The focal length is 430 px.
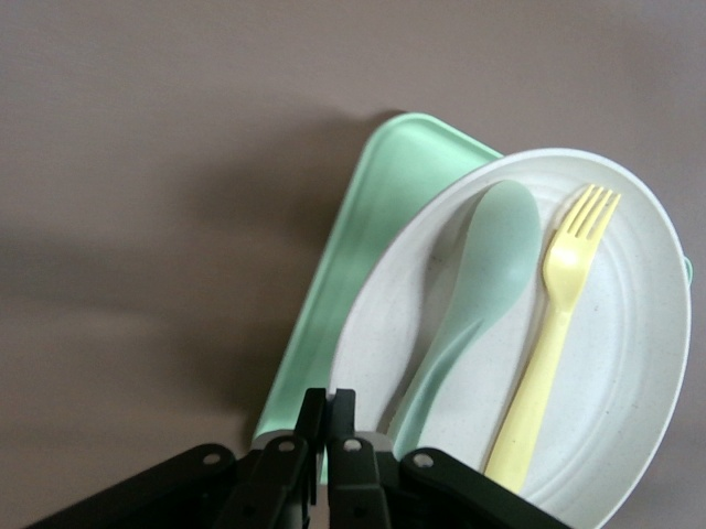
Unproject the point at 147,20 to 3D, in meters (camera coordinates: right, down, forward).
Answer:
(-0.099, -0.117, 0.200)

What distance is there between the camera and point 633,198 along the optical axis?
0.538 ft

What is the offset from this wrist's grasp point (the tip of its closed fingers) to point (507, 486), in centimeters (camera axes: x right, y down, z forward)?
(7.6, 3.2, 2.0)

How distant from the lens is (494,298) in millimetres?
152

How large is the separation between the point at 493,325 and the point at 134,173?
7.40 inches

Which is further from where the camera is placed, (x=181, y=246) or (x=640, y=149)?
(x=640, y=149)

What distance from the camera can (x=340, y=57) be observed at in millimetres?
239

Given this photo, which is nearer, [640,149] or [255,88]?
[255,88]

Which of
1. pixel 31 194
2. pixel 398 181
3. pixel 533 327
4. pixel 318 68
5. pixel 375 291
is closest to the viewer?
pixel 375 291

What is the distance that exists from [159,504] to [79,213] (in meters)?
0.172

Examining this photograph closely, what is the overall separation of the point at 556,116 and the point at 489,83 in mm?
66

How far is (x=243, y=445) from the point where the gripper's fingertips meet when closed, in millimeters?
153

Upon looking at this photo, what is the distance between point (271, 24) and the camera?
0.723 ft

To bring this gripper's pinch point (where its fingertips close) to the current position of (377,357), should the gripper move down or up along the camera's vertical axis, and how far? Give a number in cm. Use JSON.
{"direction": "up", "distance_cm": 2.9}

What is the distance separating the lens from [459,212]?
156 millimetres

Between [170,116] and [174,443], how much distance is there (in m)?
0.197

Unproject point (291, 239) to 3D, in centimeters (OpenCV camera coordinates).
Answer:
(-3.9, -1.8, 25.9)

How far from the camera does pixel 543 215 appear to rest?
0.165 meters

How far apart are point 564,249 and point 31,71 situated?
24.1 centimetres

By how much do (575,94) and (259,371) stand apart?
297 millimetres

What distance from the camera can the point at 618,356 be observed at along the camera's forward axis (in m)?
0.184

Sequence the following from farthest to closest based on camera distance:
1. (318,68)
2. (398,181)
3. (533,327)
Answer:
(398,181)
(318,68)
(533,327)

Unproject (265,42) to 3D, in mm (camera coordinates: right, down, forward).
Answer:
(-48, -119, 222)

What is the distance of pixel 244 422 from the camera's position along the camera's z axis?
0.285 m

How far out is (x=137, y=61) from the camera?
20.3 cm

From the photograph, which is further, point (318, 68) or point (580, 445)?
point (318, 68)

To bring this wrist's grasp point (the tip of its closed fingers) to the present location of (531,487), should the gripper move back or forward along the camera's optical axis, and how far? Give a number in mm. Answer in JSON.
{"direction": "forward", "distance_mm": 28}
